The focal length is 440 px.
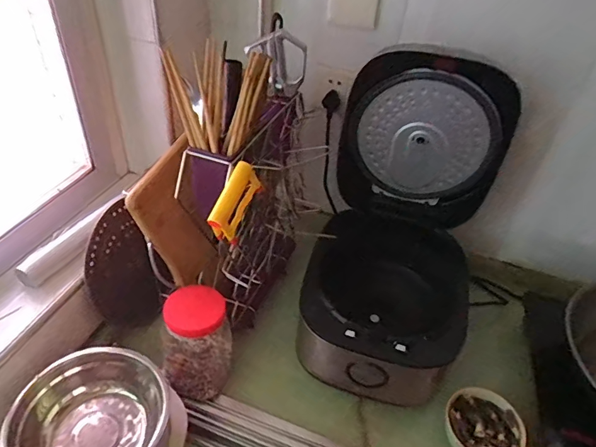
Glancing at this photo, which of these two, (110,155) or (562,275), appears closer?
(110,155)

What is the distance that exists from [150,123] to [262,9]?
29.2 centimetres

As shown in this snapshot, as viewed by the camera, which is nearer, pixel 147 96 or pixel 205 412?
pixel 205 412

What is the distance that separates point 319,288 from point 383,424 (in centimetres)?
24.0

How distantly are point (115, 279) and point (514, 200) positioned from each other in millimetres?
739

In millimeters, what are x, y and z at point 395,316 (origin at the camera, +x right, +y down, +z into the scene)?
(190, 182, 855)

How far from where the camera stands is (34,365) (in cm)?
64.9

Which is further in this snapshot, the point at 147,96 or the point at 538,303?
the point at 538,303

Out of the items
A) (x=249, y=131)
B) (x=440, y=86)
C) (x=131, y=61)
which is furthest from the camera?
(x=131, y=61)

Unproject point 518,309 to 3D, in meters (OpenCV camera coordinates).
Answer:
(0.452, 0.177, 0.898)

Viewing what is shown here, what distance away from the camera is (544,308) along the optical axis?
0.887m

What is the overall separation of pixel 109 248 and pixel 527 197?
2.470ft

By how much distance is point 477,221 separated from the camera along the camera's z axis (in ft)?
2.984

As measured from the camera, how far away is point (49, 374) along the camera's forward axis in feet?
1.856

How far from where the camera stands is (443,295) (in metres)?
0.819

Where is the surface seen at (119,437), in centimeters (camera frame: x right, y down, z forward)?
(-24.8, 29.8, 60.7)

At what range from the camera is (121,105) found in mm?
792

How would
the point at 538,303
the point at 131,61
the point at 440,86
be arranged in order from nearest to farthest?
the point at 440,86
the point at 131,61
the point at 538,303

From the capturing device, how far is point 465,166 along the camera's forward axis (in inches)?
29.64

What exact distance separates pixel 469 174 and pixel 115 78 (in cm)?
63.9

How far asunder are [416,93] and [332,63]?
0.903 ft

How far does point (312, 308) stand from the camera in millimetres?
645

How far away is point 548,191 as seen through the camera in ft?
2.628
